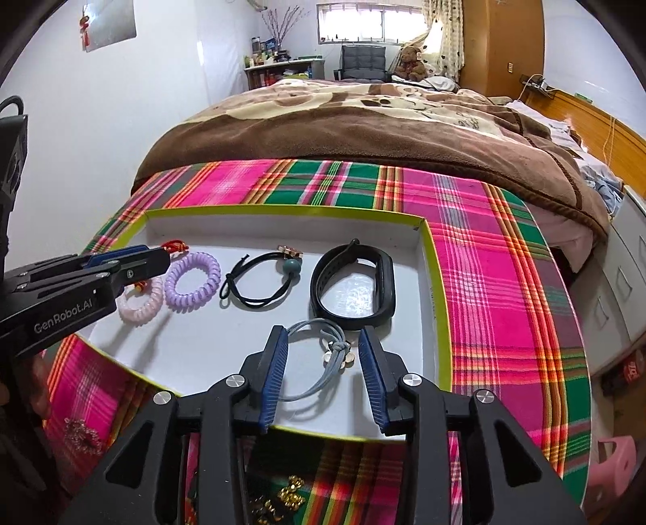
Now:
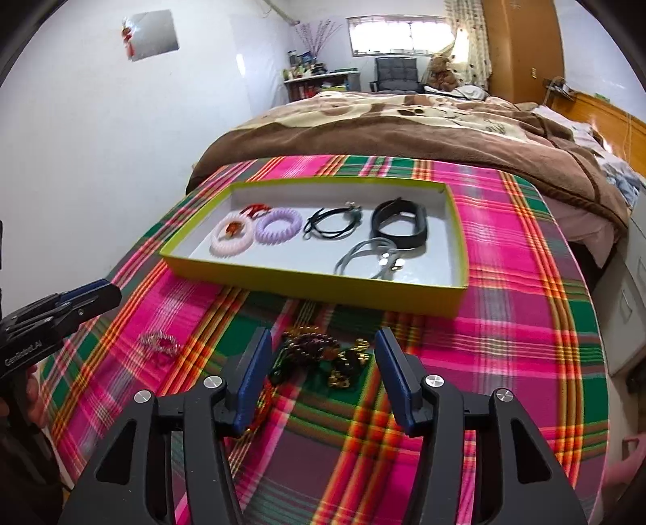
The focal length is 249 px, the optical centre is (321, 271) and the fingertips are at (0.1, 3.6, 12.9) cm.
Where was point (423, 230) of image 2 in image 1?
[388, 306]
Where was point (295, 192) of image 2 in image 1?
[218, 224]
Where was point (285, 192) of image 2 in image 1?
[206, 225]
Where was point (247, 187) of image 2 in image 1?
[164, 216]
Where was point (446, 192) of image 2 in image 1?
[423, 230]
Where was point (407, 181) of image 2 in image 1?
[368, 213]
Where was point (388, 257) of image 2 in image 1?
[334, 354]
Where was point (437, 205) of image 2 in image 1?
[408, 244]
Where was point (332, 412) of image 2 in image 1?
out of view
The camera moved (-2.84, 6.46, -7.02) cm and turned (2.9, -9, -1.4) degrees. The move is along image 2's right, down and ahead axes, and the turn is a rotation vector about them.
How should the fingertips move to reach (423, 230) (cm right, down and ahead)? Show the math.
In image 1: (388, 306)
Lens distortion: small
Without the rotation = (388, 306) rotated by (-2.9, 9, 1.4) degrees = (432, 324)
Disparity in y = 324 - 230 = 94 px
Pixels from centre = 324 - 271 = 53 px
Depth = (focal length * move down - pixels from centre * move ahead) / disparity = (249 * 6.46 - 53 * (-7.02)) / 94 = (1608.54 - (-372.06)) / 94 = 1980.6 / 94 = 21.1 cm
Right of the camera ≈ 9.3 cm
Down from the camera ≈ -3.7 cm
From the fingertips = (right, down, depth) - fingertips = (9.3, -3.7, 21.1) - (0.1, 3.6, 12.9) = (9.2, -7.3, 8.2) cm
Between the fingers? no
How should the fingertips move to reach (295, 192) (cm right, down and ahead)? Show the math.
In image 1: (218, 224)
Lens distortion: small
Without the rotation = (218, 224) rotated by (-2.9, 9, 1.4) degrees = (263, 237)
Disparity in y = 237 - 192 = 45 px
Pixels from centre = 237 - 271 = -34 px
Depth = (focal length * move down - pixels from centre * move ahead) / disparity = (249 * 6.46 - (-34) * (-7.02)) / 45 = (1608.54 - 238.68) / 45 = 1369.86 / 45 = 30.4 cm
Right of the camera ≈ -3.2 cm
Down from the camera ≈ -10.1 cm
From the fingertips = (right, down, depth) - fingertips = (-3.2, -10.1, 30.4) - (0.1, 3.6, 12.9) = (-3.3, -13.7, 17.5) cm
Between the fingers? no
